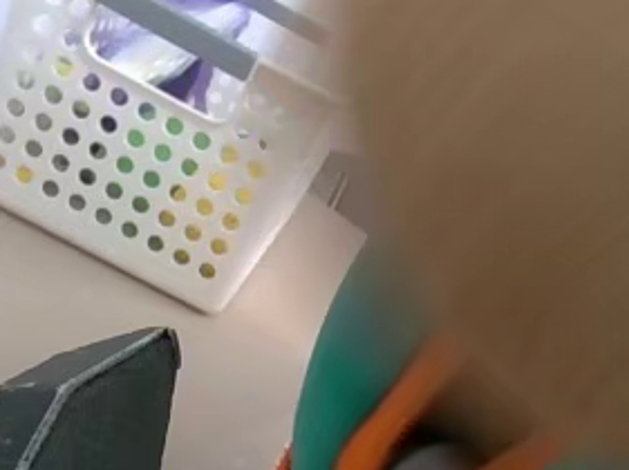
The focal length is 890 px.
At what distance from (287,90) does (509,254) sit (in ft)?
1.202

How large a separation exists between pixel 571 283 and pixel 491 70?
0.067ft

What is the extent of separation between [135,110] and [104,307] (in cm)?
10.3

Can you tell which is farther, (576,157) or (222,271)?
(222,271)

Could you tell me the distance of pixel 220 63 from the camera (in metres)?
0.433

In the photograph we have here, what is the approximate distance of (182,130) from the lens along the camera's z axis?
1.535 feet

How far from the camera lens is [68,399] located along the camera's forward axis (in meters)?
0.076

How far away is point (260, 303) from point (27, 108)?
0.171 m

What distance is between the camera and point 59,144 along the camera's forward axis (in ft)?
1.590

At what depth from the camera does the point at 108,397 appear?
84mm

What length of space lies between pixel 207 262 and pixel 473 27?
0.408 meters

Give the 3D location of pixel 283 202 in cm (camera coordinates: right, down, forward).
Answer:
(-1.5, -1.6, 46.8)

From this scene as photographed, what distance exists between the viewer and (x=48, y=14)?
1.531 ft

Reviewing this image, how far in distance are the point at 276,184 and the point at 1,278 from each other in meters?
0.142

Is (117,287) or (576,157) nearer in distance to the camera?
(576,157)

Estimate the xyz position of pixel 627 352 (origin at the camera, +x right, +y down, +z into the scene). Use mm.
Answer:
(28, 11, 77)

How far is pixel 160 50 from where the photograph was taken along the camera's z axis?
458 millimetres

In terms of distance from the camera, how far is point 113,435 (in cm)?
8.5

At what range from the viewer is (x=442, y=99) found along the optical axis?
0.082m

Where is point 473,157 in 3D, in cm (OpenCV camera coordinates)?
(1.4, -0.7, 8.0)
